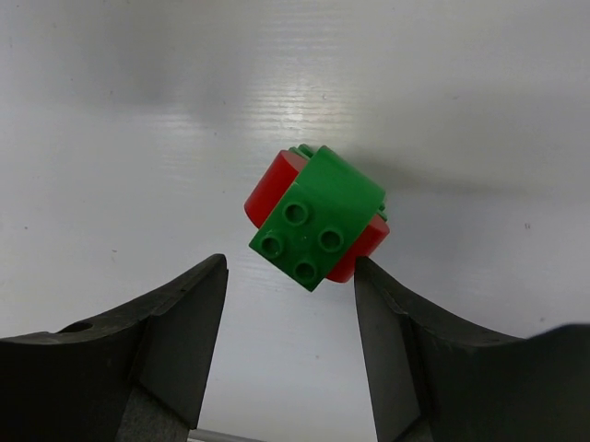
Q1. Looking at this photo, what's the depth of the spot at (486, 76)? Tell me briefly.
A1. The camera is 7.8 inches from the spot at (486, 76).

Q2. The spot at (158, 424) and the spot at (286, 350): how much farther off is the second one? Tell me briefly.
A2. The spot at (286, 350) sits 7.1 inches further back.

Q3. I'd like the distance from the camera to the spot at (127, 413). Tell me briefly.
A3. Somewhere near 2.8 inches.

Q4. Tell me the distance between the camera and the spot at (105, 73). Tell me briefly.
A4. Depth: 9.3 inches.

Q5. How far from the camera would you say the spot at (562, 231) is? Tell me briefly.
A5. Roughly 8.3 inches.

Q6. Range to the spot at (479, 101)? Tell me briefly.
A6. Close to 7.9 inches.

